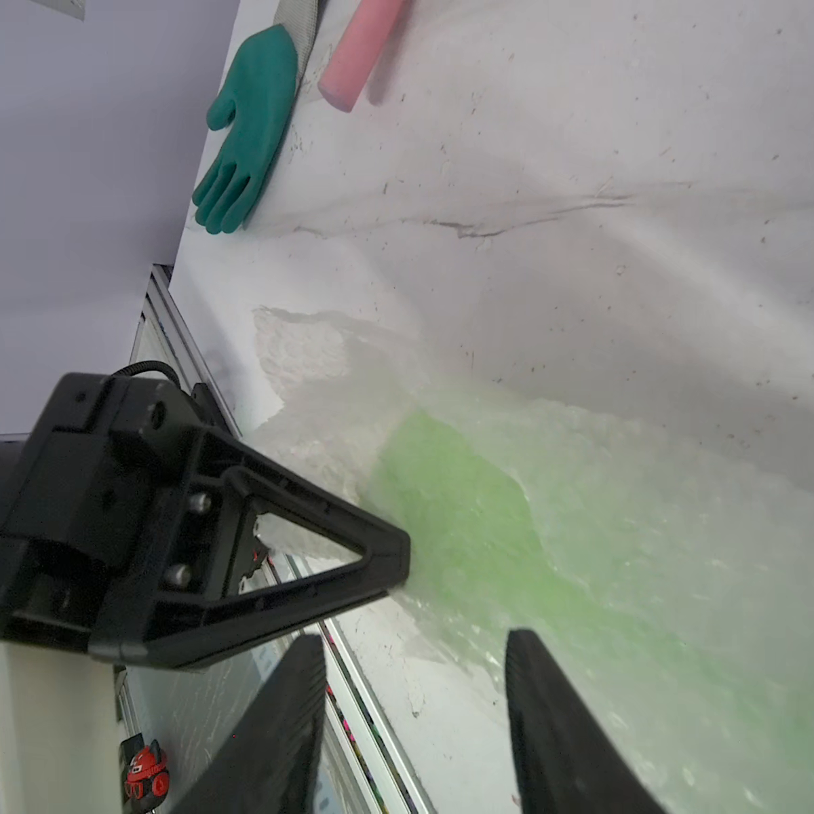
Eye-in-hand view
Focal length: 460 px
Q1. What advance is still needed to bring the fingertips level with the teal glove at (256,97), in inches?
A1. Approx. 15.6 inches.

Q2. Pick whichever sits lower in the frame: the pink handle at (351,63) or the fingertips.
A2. The fingertips.

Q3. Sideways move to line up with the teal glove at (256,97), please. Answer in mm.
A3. 135 millimeters left.

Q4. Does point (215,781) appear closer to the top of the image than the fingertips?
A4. No.

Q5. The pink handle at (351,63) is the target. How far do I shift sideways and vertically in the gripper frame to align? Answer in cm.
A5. 3.9 centimeters left, then 13.5 centimeters up.

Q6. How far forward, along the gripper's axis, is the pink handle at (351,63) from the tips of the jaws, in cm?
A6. Approx. 27.7 centimeters.

